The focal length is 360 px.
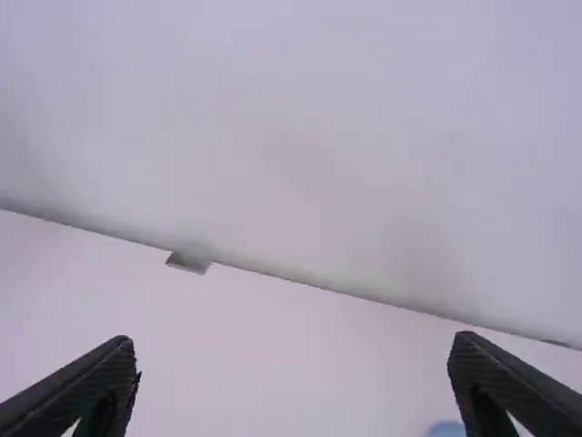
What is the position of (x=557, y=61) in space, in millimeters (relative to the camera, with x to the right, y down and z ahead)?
(259, -157, 345)

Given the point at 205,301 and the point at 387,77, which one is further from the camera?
the point at 205,301

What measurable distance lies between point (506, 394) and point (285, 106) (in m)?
0.401

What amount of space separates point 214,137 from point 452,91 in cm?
29.2

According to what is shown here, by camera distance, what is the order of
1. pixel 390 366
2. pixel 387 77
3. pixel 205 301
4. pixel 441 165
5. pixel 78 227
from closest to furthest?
pixel 387 77, pixel 441 165, pixel 390 366, pixel 205 301, pixel 78 227

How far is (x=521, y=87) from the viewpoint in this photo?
0.363 metres

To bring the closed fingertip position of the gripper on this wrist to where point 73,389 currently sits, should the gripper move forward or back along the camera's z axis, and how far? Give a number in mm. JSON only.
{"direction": "back", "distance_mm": 27}

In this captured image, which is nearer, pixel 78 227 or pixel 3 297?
pixel 3 297

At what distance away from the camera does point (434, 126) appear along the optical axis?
15.89 inches

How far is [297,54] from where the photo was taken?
392 millimetres

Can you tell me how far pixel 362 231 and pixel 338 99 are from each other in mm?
187

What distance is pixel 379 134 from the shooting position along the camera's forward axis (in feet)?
1.388

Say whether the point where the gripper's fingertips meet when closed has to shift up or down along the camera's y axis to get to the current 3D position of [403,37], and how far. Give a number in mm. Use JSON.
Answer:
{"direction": "up", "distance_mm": 224}

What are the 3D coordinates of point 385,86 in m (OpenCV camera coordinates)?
(0.102, -0.150, 0.391)

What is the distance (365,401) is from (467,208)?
10.60 inches

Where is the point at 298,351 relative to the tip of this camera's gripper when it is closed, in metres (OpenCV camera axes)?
(0.008, 0.133, 0.369)

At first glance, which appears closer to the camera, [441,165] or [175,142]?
[441,165]

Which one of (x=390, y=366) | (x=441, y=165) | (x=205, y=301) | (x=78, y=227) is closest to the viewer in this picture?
(x=441, y=165)

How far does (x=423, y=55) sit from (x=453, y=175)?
14.5cm

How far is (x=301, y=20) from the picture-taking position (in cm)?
37.3

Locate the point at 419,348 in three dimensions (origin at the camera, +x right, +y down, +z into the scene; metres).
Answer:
(0.176, 0.173, 0.491)

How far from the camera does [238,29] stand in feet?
1.285

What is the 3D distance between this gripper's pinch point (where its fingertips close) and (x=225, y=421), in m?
0.348

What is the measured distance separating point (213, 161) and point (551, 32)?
0.401 metres

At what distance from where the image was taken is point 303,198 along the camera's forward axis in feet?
1.629

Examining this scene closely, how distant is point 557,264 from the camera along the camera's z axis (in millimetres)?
468

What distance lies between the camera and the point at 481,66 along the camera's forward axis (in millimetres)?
361
